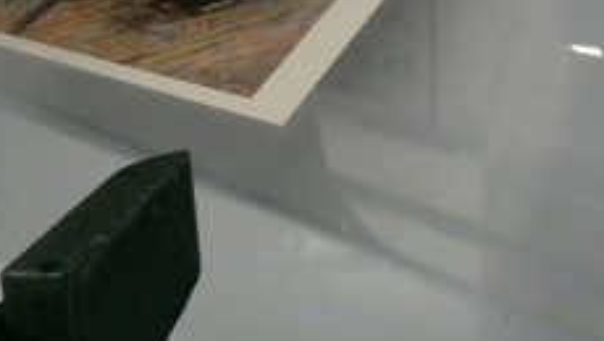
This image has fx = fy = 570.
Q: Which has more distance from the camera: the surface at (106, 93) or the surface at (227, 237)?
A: the surface at (106, 93)
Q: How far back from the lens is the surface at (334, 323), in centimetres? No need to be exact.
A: roughly 16 centimeters
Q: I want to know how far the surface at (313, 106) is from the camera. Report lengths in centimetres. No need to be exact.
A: roughly 19 centimeters
